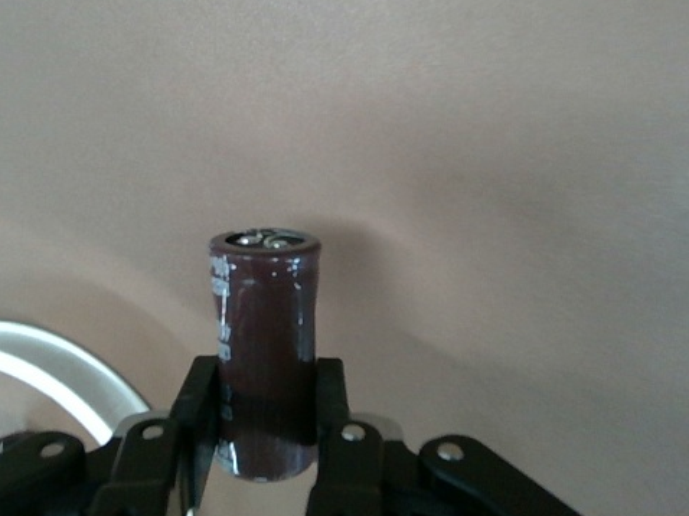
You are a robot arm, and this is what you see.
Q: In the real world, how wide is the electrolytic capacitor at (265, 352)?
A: 26 mm.
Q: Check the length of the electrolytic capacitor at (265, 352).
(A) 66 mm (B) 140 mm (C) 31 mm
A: (A)
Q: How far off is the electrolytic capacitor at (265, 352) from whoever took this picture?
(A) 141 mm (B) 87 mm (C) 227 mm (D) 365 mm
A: (A)
